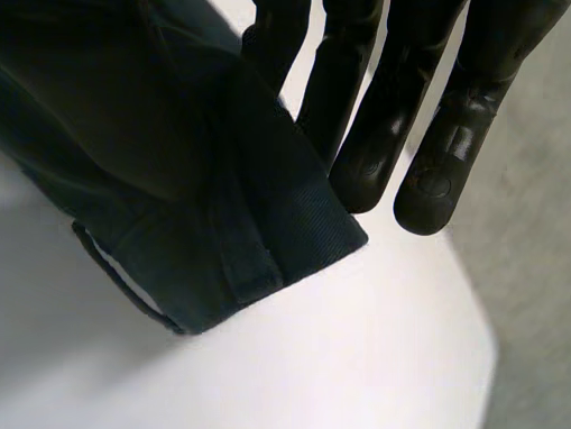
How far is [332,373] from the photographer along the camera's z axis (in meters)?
0.37

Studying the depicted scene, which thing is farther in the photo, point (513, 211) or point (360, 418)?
point (513, 211)

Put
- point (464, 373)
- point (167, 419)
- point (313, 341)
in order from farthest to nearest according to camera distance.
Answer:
1. point (464, 373)
2. point (313, 341)
3. point (167, 419)

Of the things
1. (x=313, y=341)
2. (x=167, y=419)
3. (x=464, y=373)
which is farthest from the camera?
(x=464, y=373)

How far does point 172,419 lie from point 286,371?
0.10m

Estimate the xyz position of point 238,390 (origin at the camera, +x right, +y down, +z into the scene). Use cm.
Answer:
(-3.2, 11.8, 29.5)

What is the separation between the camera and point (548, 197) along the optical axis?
0.61m

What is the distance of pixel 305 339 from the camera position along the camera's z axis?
0.36m

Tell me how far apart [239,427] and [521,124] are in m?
0.55

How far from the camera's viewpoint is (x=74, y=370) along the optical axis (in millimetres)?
222

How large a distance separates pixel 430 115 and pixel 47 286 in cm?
58.7

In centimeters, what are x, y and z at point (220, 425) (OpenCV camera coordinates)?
(-4.1, 13.4, 27.8)

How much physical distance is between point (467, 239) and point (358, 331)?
352 mm

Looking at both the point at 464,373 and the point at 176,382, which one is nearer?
the point at 176,382

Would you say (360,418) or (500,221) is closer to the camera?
(360,418)

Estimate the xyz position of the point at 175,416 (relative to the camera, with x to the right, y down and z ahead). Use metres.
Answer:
(-0.064, 0.118, 0.257)

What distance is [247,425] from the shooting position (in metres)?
0.29

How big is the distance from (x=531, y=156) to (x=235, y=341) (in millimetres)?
515

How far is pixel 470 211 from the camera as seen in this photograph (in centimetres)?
67.1

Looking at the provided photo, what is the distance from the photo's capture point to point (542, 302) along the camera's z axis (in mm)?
648

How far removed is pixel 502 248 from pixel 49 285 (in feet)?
2.05

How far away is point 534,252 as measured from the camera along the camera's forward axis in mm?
639

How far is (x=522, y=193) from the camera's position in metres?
0.63
